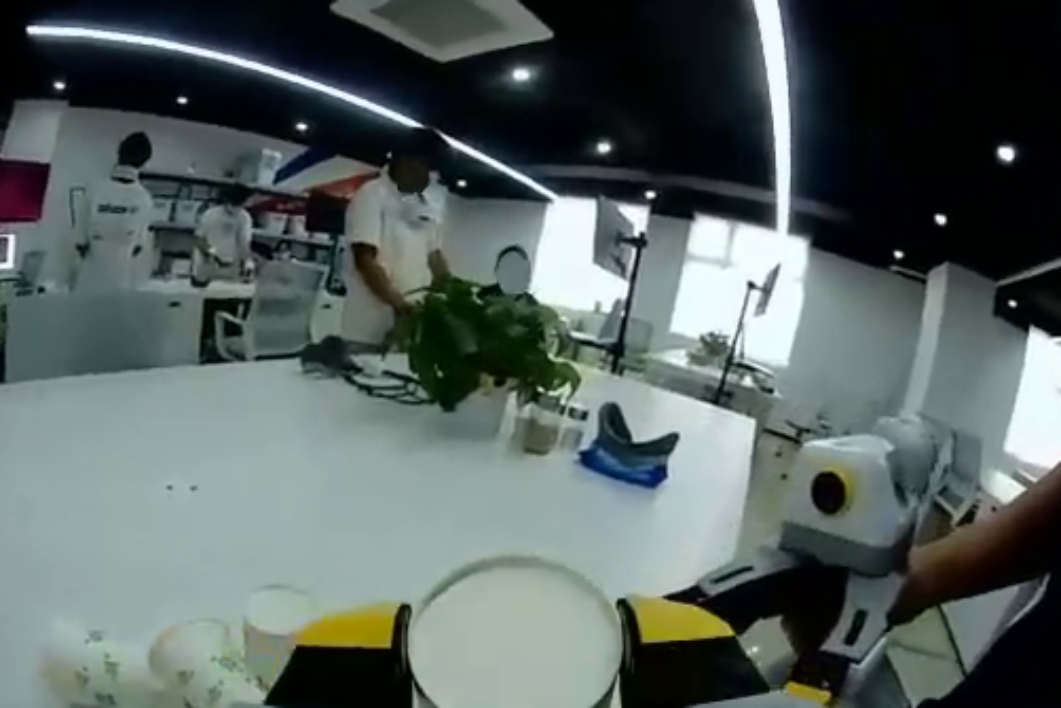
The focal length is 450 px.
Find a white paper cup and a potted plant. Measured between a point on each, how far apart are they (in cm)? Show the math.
White paper cup: pixel (514, 643), depth: about 8.7 cm
Potted plant: pixel (478, 343), depth: about 81.0 cm
Difference across the image: about 15.7 cm
Depth difference = 81.0 - 8.7 = 72.3 cm
Distance = sqrt(difference across the image^2 + depth difference^2) = sqrt(15.7^2 + 72.3^2) = 74.0 cm
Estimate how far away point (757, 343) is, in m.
4.817
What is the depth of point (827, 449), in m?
0.186
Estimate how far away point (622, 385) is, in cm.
182.4
